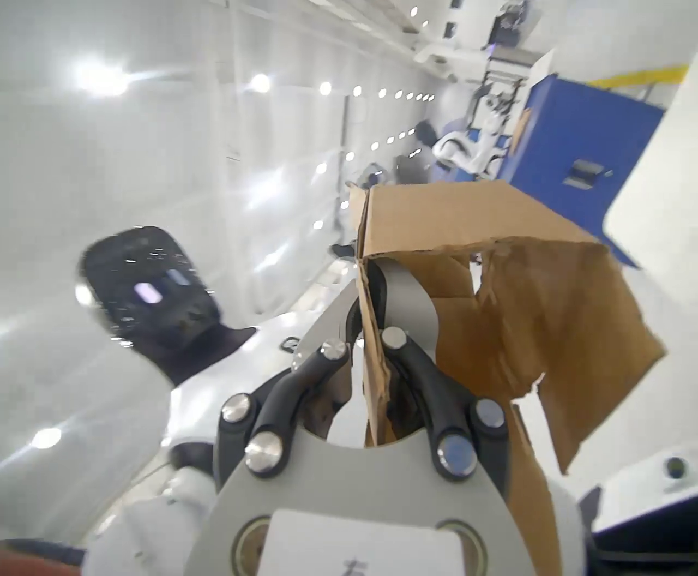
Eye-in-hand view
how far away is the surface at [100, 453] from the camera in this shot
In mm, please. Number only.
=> 2785
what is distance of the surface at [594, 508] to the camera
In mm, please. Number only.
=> 695
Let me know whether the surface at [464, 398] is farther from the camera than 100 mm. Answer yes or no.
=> no
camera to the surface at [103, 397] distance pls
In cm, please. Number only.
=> 276.2
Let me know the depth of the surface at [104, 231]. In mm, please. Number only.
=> 2686
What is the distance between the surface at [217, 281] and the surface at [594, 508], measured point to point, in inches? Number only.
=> 172.8
